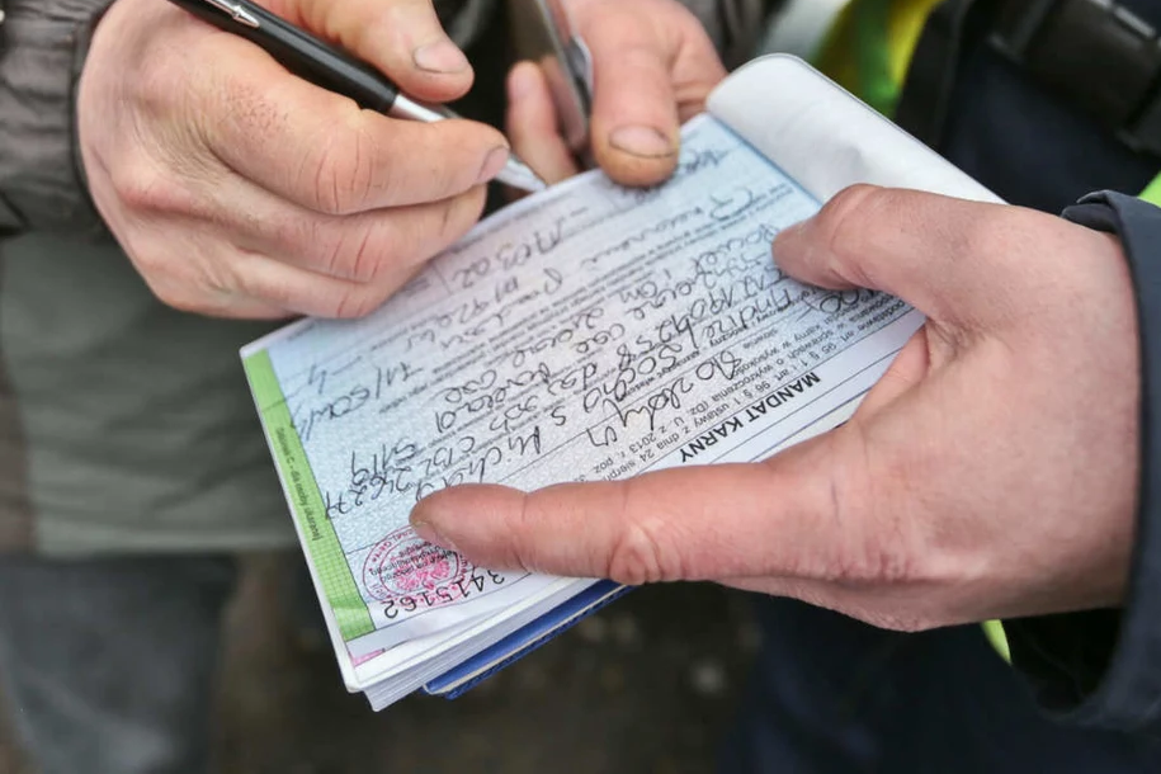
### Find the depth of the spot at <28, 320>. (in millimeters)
Maybe 319 millimeters.

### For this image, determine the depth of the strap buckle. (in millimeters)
It's 262 millimeters away.

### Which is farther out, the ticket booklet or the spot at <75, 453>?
My answer is the spot at <75, 453>.

